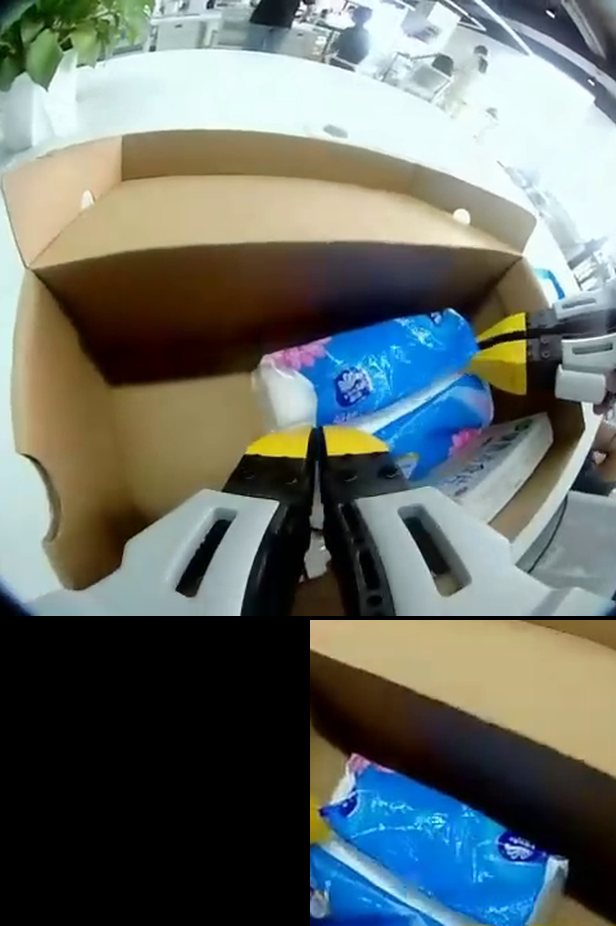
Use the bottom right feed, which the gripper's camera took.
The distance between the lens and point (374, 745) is 20.8 centimetres.
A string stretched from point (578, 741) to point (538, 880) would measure 5.3 centimetres.
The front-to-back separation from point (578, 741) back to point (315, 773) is 14.0 centimetres.
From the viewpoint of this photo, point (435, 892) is 12.7 centimetres away.
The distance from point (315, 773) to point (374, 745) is 6.7 centimetres.
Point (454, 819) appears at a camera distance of 14.1 centimetres.
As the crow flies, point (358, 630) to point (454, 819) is 14.3 centimetres.
